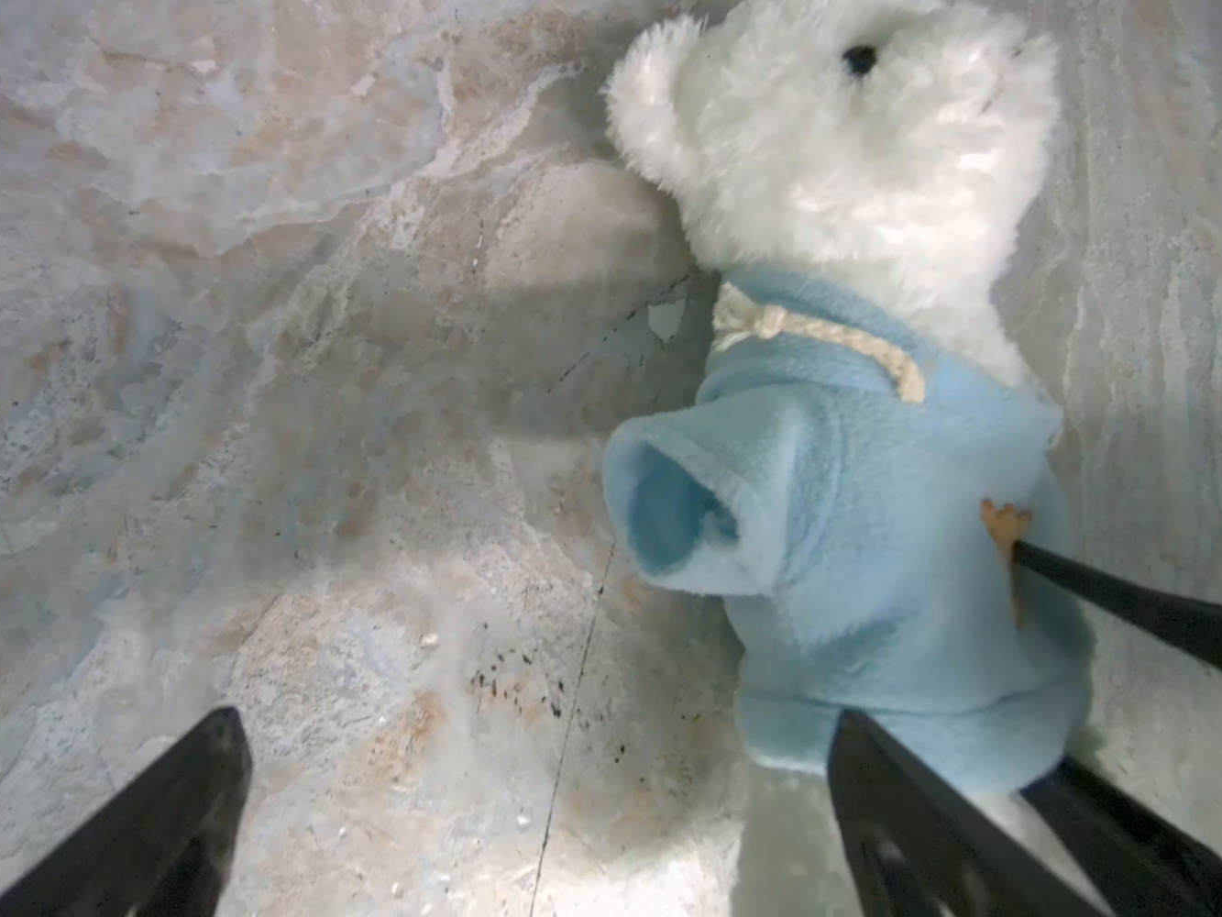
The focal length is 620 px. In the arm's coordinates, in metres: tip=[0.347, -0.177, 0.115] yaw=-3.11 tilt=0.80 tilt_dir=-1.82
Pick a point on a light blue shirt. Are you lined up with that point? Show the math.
Light blue shirt: at (861, 502)
Where the gripper would land if lowered straight down: (437, 663)
Error right in the picture ~ 0.088 m
Error up in the picture ~ 0.038 m
Picture right, in the arm's axes = (cos(yaw), sin(yaw)) = (cos(-3.11), sin(-3.11)) = (-1.000, -0.032)
Picture up, in the arm's axes = (-sin(yaw), cos(yaw)) = (0.032, -1.000)
Move = error right * picture right + error up * picture up = 0.088 * (-1.000, -0.032) + 0.038 * (0.032, -1.000) = (-0.087, -0.041) m
Target = tip + move = (0.347, -0.177) + (-0.087, -0.041) = (0.260, -0.218) m
Length of the move = sqrt((-0.087)**2 + (-0.041)**2) = 0.096 m
Lined up (within 0.02 m)? 0.096 >= 0.02, so no
